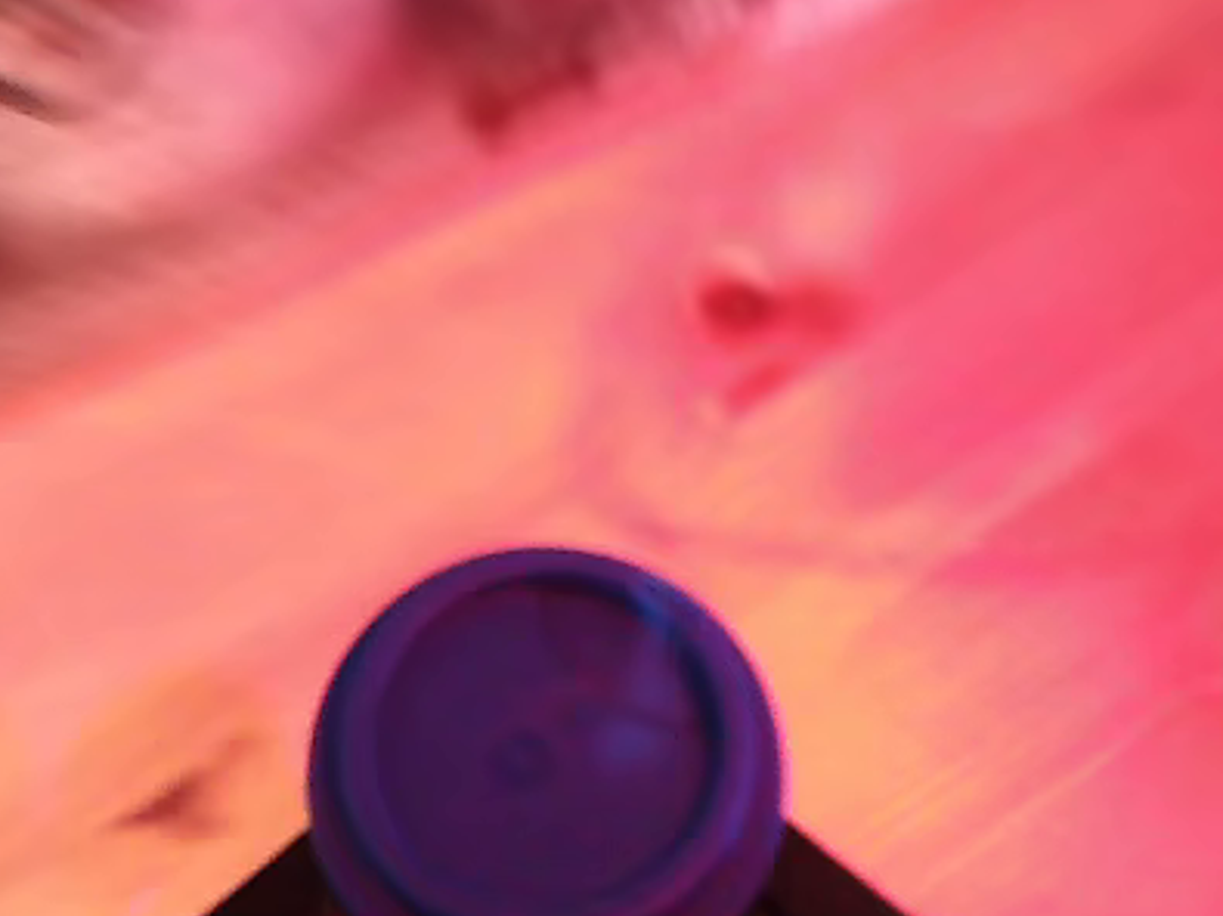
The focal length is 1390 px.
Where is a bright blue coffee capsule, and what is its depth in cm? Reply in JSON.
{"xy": [549, 818], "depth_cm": 9.2}
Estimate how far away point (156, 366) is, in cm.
27.5
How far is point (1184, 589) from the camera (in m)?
0.277
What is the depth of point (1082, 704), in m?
0.273
